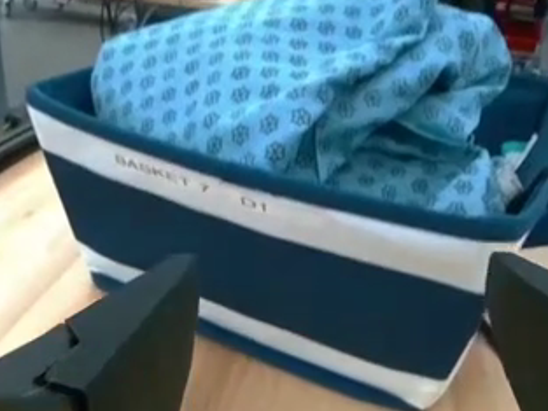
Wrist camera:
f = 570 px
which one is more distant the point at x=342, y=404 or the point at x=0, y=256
the point at x=0, y=256

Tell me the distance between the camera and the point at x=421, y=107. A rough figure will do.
~30 centimetres

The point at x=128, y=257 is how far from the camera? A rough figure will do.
~32 centimetres

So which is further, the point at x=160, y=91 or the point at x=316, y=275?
the point at x=160, y=91

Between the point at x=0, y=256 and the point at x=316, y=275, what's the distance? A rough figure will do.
~24 centimetres

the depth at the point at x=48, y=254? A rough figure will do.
~40 centimetres

